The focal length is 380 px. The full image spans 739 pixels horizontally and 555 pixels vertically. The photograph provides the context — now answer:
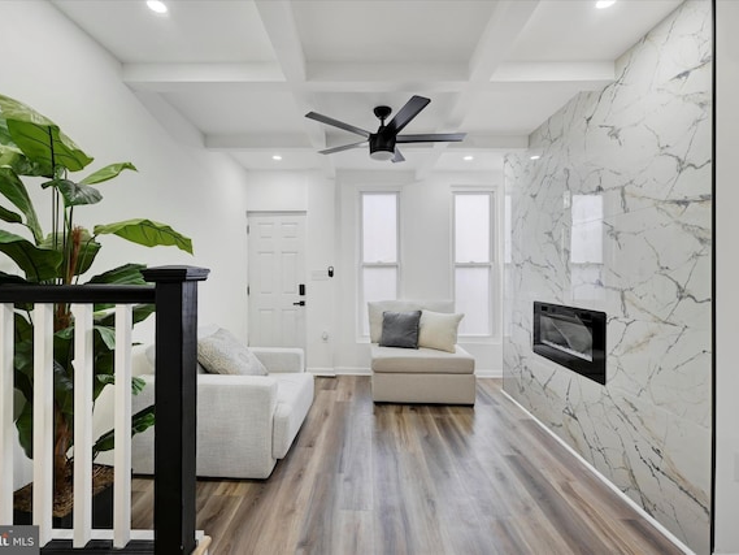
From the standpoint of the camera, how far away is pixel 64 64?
196 centimetres

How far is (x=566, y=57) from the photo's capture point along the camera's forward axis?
8.04ft

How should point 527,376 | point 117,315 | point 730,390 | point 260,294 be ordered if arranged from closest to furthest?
1. point 117,315
2. point 730,390
3. point 527,376
4. point 260,294

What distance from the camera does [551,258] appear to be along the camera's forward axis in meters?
3.28

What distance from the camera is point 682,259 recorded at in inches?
74.8

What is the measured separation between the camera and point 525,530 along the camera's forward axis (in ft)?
6.28

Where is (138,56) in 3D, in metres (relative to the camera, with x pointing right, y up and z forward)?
(-1.45, 1.38, 2.37)

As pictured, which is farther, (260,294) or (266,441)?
(260,294)

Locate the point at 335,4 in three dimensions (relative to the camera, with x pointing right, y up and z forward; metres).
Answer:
(-0.17, 1.39, 1.94)

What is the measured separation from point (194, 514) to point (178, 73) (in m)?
2.54

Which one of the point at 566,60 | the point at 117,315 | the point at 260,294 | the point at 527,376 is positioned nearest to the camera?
the point at 117,315

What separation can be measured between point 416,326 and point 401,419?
3.76ft

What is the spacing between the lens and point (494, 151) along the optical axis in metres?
3.91

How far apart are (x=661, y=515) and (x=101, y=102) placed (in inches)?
151

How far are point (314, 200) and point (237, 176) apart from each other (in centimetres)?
99

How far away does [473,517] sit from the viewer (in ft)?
6.58

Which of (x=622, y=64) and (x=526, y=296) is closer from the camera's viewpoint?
(x=622, y=64)

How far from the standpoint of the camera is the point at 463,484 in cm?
234

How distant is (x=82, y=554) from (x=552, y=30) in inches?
120

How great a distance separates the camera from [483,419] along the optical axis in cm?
345

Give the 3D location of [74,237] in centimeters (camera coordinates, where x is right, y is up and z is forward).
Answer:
(-117, 16, 150)

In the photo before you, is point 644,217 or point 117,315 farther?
point 644,217

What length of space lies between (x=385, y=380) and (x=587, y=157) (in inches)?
101
